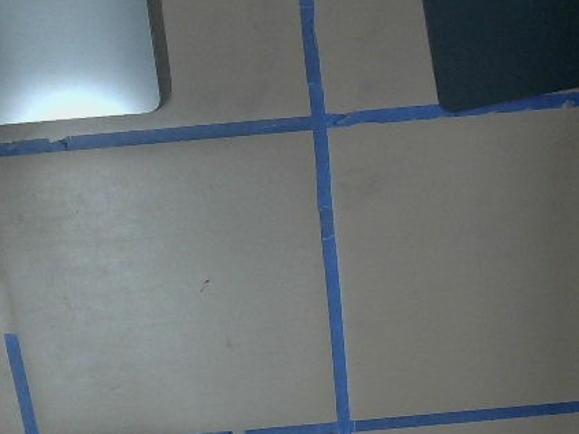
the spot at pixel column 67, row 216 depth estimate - 0.482 m.
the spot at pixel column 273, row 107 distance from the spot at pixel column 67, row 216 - 0.170 m.
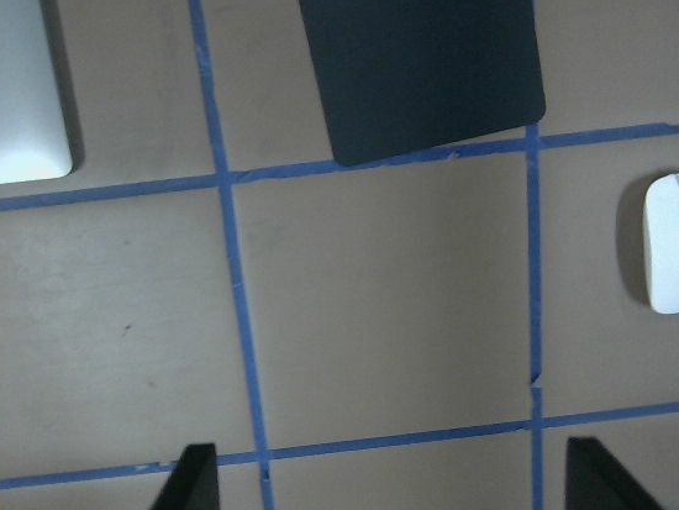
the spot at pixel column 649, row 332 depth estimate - 0.483 m.
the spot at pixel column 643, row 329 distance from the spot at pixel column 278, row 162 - 0.334 m.
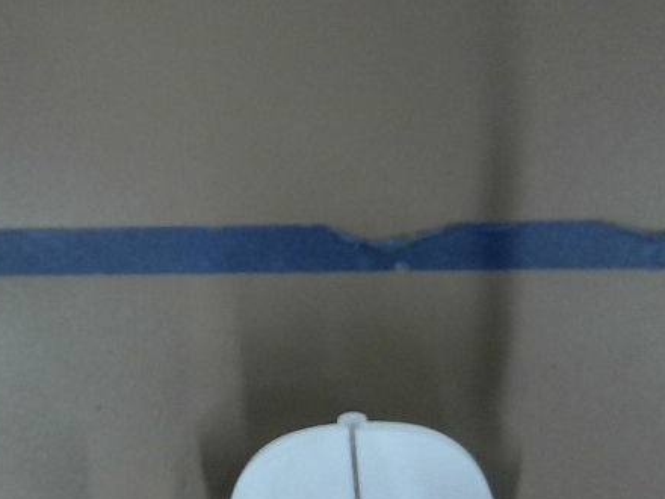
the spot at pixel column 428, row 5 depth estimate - 0.133 m.
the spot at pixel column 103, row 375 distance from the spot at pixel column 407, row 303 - 0.068 m.
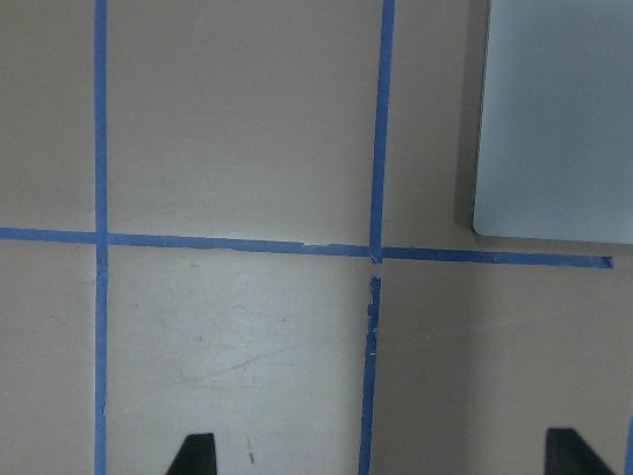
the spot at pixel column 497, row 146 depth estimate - 0.448 m.
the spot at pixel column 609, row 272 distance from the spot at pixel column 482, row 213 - 0.125 m.
